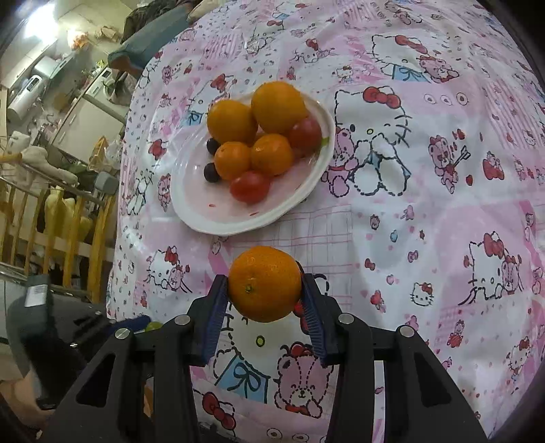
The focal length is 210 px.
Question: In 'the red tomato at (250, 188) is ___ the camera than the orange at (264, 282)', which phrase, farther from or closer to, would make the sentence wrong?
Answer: Closer to

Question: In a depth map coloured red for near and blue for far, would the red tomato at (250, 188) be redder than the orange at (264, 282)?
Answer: No

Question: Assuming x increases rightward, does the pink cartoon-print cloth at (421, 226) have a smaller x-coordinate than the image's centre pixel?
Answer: No

